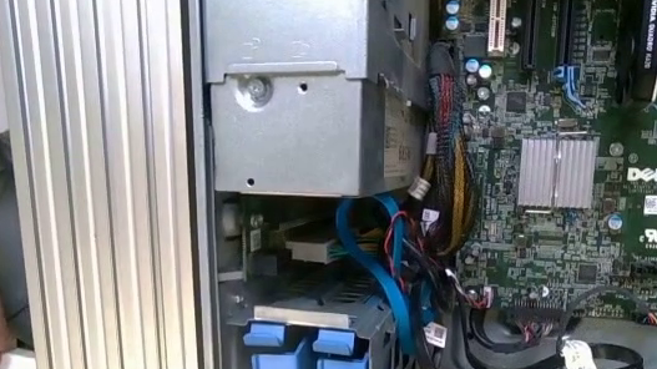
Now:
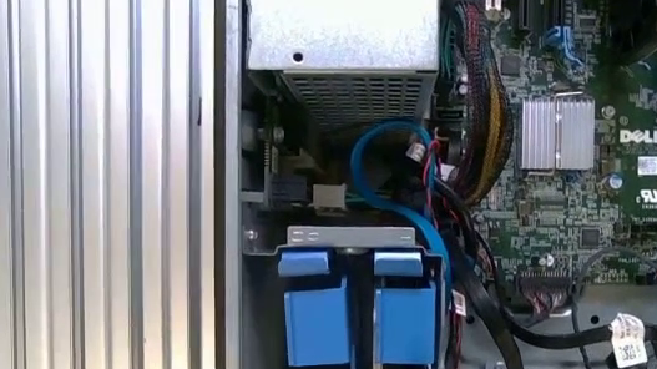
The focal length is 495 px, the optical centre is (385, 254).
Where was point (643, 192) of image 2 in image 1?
[648, 231]
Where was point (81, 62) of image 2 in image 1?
[149, 95]
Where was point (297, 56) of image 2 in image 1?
[250, 181]
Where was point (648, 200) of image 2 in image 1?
[653, 239]
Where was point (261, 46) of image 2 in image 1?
[223, 172]
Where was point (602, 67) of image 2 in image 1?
[612, 104]
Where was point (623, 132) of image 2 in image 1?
[632, 170]
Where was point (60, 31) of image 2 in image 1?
[132, 69]
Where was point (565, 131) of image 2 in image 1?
[564, 171]
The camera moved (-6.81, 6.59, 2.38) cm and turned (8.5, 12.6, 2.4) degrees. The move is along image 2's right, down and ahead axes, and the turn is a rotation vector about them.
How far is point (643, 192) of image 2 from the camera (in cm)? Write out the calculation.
Match in image 1: (648, 231)
Lens distortion: small
With the camera's turn undone = (648, 231) rotated by (-8.5, -12.6, -2.4) degrees = (522, 296)
Parallax in x = 522 − 643 = -121 px
Pixels from centre = 522 − 385 = 137 px
Depth = (focal length × move right − pixels from centre × move ahead) ÷ parallax = (495 × (-6.81) − 137 × 2.38) ÷ (-121) = (-3370.95 − 326.06) ÷ (-121) = -3697.01 ÷ (-121) = 30.6 cm
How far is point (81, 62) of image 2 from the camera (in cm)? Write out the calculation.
Match in image 1: (149, 95)
Lens distortion: small
With the camera's turn undone = (149, 95) rotated by (-8.5, -12.6, -2.4) degrees = (4, 170)
Parallax in y = 170 − 62 = 108 px
Pixels from centre = 170 − 254 = -84 px
Depth = (focal length × move down − pixels from centre × move ahead) ÷ parallax = (495 × 6.59 − (-84) × 2.38) ÷ 108 = (3262.05 − (-199.92)) ÷ 108 = 3461.97 ÷ 108 = 32.1 cm
